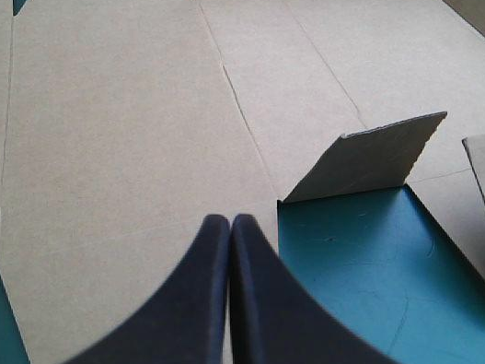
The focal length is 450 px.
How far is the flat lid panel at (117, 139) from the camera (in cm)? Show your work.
Real size ≈ 19.2 cm
Endpoints: (4, 187), (230, 92)
Apparent size = sqrt((230 - 4)^2 + (187 - 92)^2) = 245 px
Distance = focal length * real size / apparent size = 450 * 19.2 / 245 = 35.3 cm
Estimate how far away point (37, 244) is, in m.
0.291
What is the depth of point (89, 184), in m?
0.325
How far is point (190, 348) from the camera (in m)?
0.063
